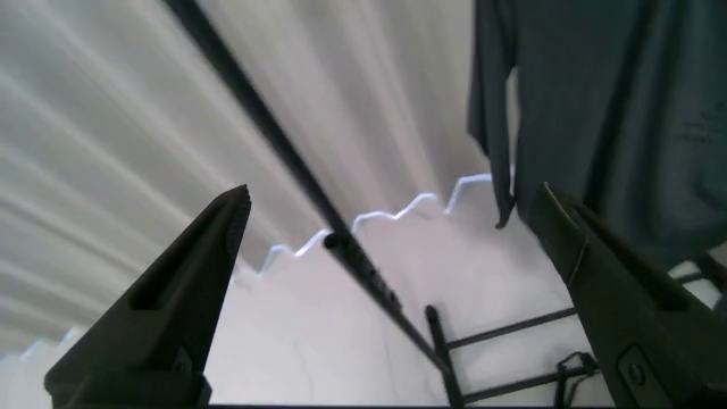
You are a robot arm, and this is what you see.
For this image, determine the depth of the point at (77, 251).
a: 126.8 cm
b: 255.4 cm
c: 1036.7 cm
d: 514.6 cm
-> a: 126.8 cm
From where this photo was taken, how far away is the point at (387, 175)?
a: 308.4 cm
b: 197.8 cm
c: 81.3 cm
d: 126.8 cm
-> d: 126.8 cm
How much distance separates the camera from the point at (21, 275)?
a: 128.2 cm
b: 523.8 cm
c: 63.4 cm
d: 259.1 cm
-> a: 128.2 cm
Which one is more in the foreground, the point at (493, 392) or the point at (27, 243)?
a: the point at (27, 243)
b: the point at (493, 392)
-> b: the point at (493, 392)
